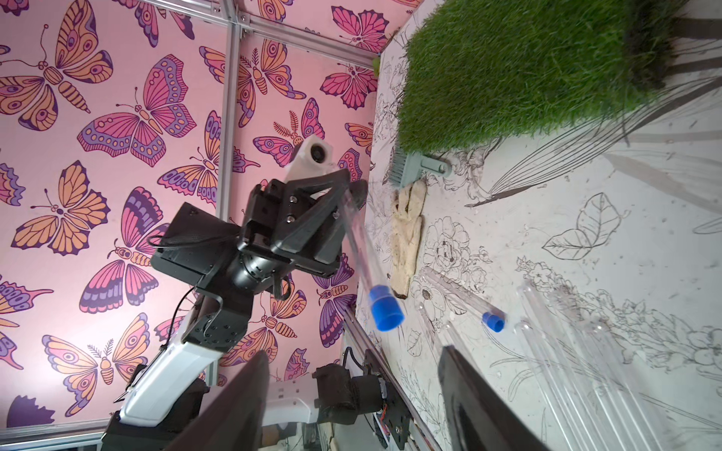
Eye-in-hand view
Measured at the fingertips, my distance to the blue stopper at (387, 312) is 1.5 in.
The beige glove lies to the gripper's right.
